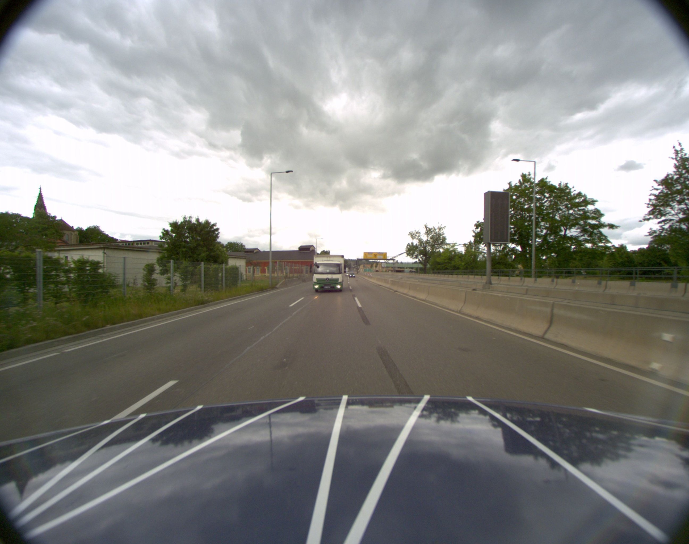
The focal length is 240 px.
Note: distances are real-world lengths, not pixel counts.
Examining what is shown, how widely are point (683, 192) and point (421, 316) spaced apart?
18961mm

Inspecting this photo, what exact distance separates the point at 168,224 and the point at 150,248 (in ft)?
27.9

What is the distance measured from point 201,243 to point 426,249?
62.1m

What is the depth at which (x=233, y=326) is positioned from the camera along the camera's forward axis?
800 centimetres

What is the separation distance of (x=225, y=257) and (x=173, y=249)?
5287 millimetres

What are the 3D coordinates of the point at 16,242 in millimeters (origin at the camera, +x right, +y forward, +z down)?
(-20018, 14726, -1942)

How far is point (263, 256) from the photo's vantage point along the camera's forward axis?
77744mm

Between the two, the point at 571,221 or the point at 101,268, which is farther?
the point at 571,221

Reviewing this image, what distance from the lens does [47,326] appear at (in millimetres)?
5659

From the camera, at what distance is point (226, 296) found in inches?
581

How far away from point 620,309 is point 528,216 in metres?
28.8

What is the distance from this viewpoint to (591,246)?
2281 cm

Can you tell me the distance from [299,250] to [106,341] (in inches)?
2887

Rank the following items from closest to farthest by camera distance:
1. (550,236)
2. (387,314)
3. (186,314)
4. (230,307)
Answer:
1. (387,314)
2. (186,314)
3. (230,307)
4. (550,236)

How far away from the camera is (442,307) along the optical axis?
10.1 m

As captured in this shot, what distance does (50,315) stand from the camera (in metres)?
6.17

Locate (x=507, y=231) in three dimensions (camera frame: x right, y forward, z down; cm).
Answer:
(494, 741, -132)

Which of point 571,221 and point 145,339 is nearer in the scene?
point 145,339

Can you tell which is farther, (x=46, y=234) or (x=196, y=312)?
(x=46, y=234)

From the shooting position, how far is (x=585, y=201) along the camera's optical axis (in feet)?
74.4

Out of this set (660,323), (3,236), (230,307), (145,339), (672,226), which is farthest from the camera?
(672,226)

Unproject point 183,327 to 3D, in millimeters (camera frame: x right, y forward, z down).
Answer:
(-5261, 7827, 1693)

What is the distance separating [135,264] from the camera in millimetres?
29089
